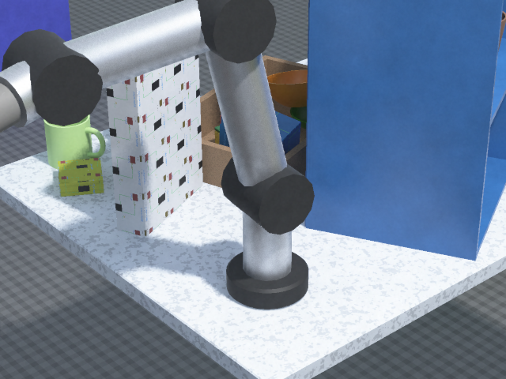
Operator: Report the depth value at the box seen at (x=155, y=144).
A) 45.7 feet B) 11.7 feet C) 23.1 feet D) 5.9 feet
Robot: D
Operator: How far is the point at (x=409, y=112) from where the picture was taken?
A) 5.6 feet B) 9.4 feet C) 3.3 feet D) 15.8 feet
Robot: A
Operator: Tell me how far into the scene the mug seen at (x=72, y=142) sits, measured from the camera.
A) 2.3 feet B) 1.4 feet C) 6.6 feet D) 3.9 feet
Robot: C
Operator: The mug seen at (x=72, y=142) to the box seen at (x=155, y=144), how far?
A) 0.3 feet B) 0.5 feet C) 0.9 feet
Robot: C
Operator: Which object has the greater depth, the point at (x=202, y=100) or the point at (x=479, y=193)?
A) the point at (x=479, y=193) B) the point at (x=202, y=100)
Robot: B
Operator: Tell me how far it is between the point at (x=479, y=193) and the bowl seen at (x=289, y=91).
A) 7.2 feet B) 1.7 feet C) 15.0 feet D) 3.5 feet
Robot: B
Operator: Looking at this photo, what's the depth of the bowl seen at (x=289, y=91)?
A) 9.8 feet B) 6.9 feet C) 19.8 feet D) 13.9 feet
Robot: B
